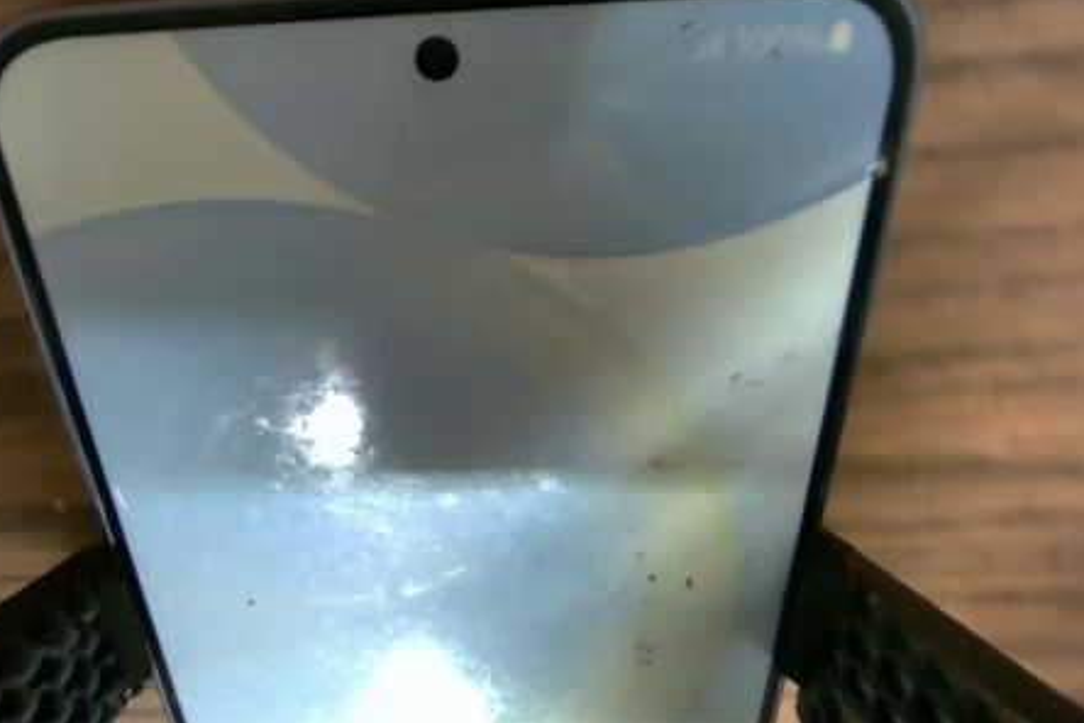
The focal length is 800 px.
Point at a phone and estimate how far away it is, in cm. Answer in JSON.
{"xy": [445, 225], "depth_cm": 6.9}
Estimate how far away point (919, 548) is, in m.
0.098
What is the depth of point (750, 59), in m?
0.063
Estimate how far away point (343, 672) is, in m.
0.094
